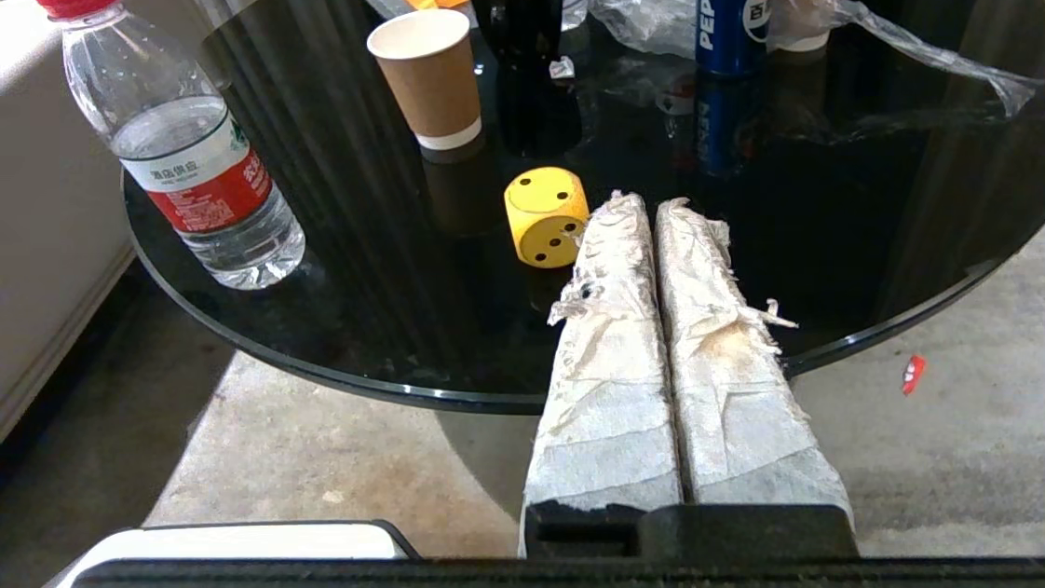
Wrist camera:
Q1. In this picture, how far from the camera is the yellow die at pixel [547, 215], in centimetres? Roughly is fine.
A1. Around 37cm.

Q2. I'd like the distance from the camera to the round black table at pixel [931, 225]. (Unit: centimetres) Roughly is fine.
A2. Around 40cm.

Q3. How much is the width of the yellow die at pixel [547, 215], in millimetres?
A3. Around 51mm.

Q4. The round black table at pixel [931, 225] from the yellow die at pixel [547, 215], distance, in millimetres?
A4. Around 261mm.

